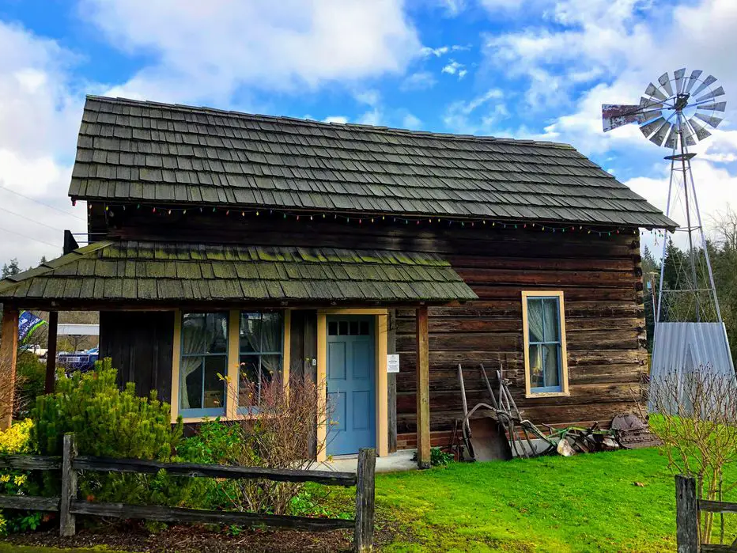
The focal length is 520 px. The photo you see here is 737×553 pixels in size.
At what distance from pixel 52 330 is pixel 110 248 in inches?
87.2

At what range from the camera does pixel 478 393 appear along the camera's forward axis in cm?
988

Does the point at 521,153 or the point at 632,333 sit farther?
the point at 521,153

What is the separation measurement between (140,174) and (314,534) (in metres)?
6.28

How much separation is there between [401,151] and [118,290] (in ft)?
23.9

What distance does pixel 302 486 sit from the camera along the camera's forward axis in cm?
621

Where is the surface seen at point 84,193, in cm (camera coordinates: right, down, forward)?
(-423, -124, 773)

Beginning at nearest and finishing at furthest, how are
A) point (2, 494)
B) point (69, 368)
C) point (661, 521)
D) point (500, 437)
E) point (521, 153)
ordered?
1. point (2, 494)
2. point (661, 521)
3. point (500, 437)
4. point (521, 153)
5. point (69, 368)

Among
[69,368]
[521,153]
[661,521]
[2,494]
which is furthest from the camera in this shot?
[69,368]

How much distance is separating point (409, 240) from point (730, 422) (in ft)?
19.0

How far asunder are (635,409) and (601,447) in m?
1.61

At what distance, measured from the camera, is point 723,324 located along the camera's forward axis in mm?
15093

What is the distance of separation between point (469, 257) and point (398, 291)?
2.55 metres

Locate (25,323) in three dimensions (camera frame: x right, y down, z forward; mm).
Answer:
(-15867, 2194, 24015)

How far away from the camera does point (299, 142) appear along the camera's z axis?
1139 centimetres

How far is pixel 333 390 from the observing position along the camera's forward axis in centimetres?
896

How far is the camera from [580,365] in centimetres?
1072

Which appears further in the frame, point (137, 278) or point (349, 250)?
point (349, 250)

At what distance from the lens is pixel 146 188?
327 inches

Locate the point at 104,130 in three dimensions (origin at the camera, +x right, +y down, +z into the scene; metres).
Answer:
(-4.88, -2.71, 9.60)

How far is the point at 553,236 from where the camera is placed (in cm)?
1074

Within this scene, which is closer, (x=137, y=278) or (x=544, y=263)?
(x=137, y=278)

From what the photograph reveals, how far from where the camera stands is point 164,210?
8.38m
